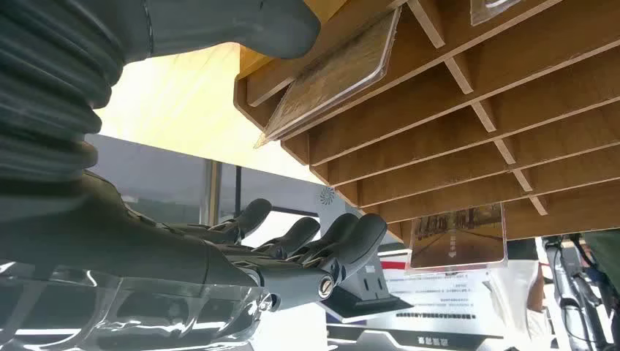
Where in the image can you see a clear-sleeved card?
(330,80)

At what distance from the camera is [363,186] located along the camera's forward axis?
0.751 feet

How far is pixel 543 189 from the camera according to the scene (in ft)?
0.55

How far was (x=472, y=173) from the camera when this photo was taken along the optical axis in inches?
6.88

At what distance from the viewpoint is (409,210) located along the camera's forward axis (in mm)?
223

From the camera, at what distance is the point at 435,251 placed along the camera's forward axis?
19.3 centimetres

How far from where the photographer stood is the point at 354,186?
0.23 m

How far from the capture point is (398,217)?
228 millimetres
